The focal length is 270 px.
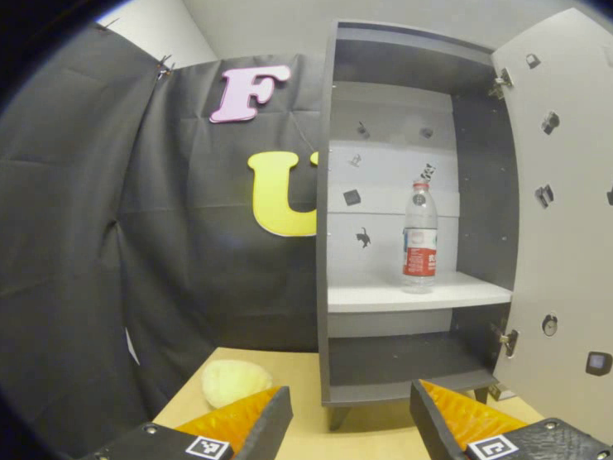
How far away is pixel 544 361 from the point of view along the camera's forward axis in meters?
0.243

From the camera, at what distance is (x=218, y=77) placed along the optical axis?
37.06 inches

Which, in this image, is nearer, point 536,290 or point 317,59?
point 536,290

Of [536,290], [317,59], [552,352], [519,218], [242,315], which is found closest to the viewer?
[552,352]

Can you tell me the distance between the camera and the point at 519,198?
15.17 inches

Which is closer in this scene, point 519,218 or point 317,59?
point 519,218

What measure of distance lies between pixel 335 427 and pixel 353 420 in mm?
55

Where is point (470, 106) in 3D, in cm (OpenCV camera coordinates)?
(42.3, -40.8, 55.2)

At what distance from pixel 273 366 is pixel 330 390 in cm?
38.0

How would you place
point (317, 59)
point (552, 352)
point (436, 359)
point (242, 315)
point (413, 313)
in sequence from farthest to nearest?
point (317, 59)
point (242, 315)
point (413, 313)
point (436, 359)
point (552, 352)

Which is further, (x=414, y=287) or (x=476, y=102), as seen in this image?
(x=476, y=102)

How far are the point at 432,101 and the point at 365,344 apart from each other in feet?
2.782

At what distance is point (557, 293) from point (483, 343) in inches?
10.86

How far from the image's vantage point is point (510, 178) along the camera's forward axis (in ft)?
1.352

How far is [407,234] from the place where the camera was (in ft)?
1.511

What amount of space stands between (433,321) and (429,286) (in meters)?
0.306

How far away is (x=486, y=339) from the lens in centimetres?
44.6

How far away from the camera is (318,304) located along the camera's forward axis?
390mm

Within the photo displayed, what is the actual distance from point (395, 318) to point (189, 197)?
2.660 ft

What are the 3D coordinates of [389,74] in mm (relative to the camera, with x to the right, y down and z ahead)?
(204, -510, 601)

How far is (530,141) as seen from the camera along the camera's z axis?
1.079ft

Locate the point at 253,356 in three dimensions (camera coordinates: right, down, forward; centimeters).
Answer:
(-20.1, 48.6, 80.5)

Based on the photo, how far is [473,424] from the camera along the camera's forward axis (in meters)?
0.066
